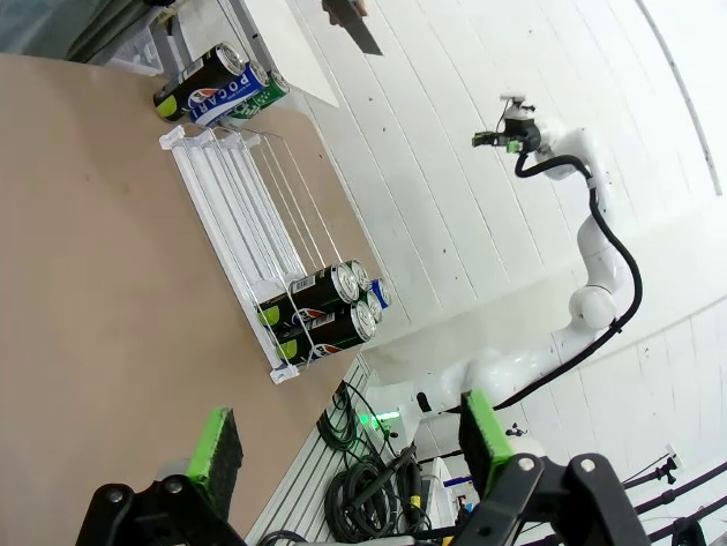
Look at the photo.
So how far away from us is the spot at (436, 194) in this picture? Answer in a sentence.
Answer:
The camera is 2.03 metres from the spot at (436, 194).
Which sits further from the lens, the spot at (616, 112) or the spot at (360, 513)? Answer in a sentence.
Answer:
The spot at (616, 112) is further away.
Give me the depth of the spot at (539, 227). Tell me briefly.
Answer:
1.97 metres.
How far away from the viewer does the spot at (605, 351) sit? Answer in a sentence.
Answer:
I'd say 2.16 metres.
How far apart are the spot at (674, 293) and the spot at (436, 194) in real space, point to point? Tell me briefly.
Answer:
Just about 1.50 metres.
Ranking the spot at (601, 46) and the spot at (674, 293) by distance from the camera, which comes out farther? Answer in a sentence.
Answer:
The spot at (674, 293) is further.
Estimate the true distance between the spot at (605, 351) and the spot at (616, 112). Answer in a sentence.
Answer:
It's about 1.35 metres.
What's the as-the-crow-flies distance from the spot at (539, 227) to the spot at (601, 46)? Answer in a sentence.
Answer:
It's about 1.00 metres.
